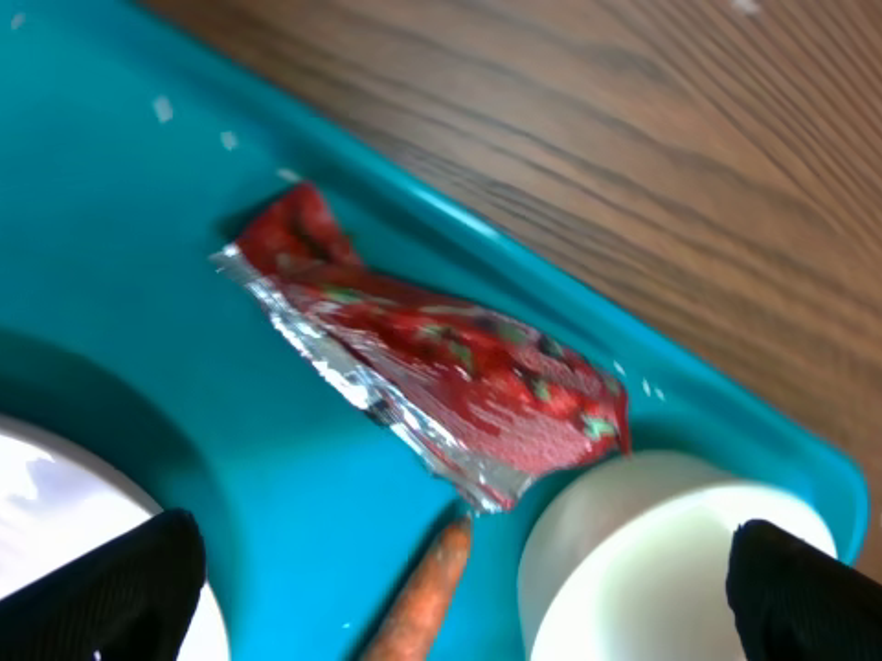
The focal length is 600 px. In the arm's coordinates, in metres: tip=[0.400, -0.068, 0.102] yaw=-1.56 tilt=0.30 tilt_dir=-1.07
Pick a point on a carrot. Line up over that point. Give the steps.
Carrot: at (412, 625)
Going straight down, the gripper lands at: (393, 370)
Error right in the picture: about 0.005 m
Error up in the picture: about -0.103 m
Picture right, in the arm's axes = (cos(yaw), sin(yaw)) = (cos(-1.56), sin(-1.56)) = (0.011, -1.000)
Picture up, in the arm's axes = (-sin(yaw), cos(yaw)) = (1.000, 0.011)
Move = error right * picture right + error up * picture up = 0.005 * (0.011, -1.000) + (-0.103) * (1.000, 0.011) = (-0.103, -0.006) m
New position = tip + move = (0.400, -0.068) + (-0.103, -0.006) = (0.297, -0.074) m
Distance to move = sqrt((-0.103)^2 + (-0.006)^2) = 0.103 m
Already lined up (within 0.02 m)? 0.103 >= 0.02, so no
